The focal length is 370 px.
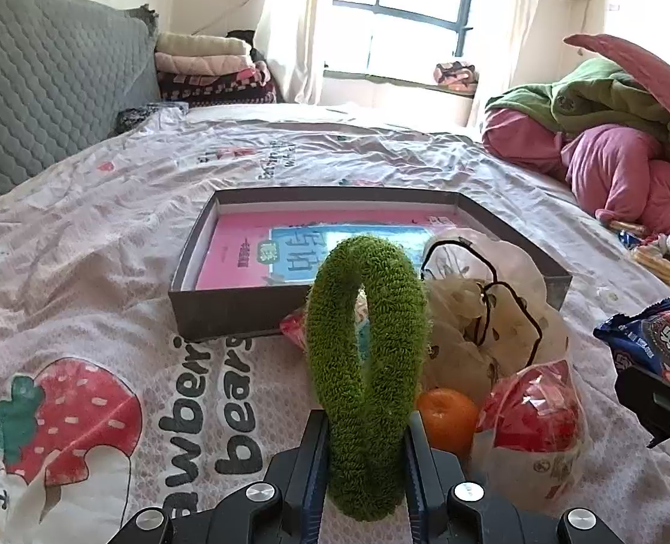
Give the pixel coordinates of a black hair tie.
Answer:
(488, 299)

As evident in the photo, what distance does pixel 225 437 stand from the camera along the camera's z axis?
15.7cm

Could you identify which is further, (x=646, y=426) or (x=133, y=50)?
(x=133, y=50)

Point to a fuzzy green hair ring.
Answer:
(369, 347)

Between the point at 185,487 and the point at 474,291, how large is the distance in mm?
179

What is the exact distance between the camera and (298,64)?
238.6 centimetres

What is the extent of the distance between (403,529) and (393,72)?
12.208 feet

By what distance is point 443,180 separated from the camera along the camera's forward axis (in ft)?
2.002

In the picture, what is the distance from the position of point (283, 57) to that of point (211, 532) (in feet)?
9.174

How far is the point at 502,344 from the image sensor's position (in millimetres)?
184

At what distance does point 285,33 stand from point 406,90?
3.589ft

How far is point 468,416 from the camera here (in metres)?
0.153

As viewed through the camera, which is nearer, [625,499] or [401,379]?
[401,379]

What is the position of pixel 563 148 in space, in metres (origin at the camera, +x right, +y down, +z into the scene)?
(0.584, -0.349, 0.803)

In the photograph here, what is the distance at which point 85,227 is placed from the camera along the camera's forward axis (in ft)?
1.133

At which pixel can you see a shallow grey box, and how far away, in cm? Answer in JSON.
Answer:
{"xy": [231, 308], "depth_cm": 21.8}

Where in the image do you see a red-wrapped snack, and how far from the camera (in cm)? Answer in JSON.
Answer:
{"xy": [531, 425], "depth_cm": 11.4}

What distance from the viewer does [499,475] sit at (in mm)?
114

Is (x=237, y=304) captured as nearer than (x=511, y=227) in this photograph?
Yes

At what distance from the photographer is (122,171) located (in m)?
0.535

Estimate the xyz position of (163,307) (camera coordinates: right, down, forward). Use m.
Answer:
(-0.126, 0.022, 0.251)
